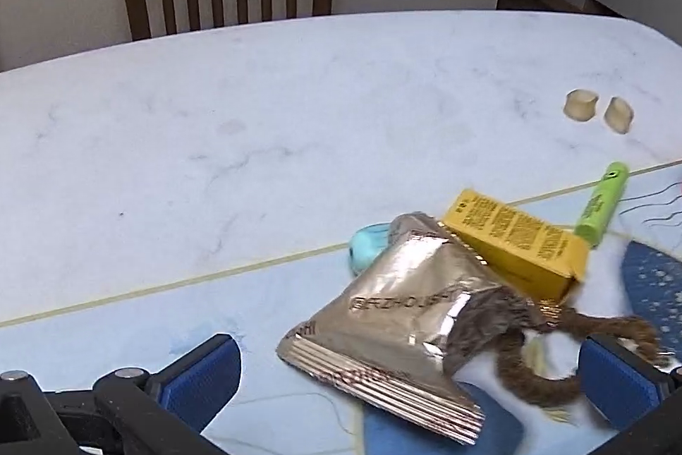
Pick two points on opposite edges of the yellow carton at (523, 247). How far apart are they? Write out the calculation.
Physical size ≈ 7.5 cm
Endpoints: (453, 203), (577, 281)
Apparent size = √((577 − 453)² + (281 − 203)²) = 146 px
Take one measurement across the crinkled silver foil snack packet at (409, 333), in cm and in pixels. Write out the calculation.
Physical size ≈ 8.1 cm
Endpoints: (370, 403), (461, 242)
Apparent size = √((461 − 370)² + (403 − 242)²) = 185 px
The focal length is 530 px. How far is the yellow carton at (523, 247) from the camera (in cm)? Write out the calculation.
Depth = focal length × physical size / apparent size = 530 × 7.5 / 146 = 27.2 cm
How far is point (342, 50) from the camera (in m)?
0.460
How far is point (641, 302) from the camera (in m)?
0.281
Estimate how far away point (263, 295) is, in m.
0.258
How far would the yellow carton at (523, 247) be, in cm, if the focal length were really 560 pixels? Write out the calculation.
Depth = focal length × physical size / apparent size = 560 × 7.5 / 146 = 28.8 cm
